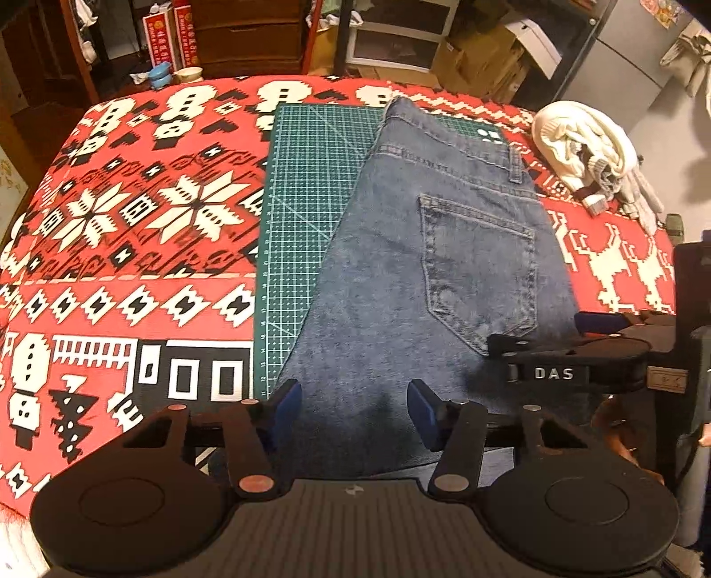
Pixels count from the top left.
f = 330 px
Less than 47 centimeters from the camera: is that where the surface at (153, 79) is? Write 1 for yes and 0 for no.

0

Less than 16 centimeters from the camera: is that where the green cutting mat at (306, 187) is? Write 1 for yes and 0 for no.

0

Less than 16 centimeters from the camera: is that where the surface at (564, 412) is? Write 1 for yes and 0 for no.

0

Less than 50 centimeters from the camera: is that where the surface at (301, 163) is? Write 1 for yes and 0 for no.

1

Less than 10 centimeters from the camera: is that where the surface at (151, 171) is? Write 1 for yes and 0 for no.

0

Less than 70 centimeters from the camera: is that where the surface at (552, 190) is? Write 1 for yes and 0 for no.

1

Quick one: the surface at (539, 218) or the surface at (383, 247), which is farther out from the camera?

The farther one is the surface at (539, 218).

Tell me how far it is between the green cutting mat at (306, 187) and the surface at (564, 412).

Straight line: 30 centimeters.

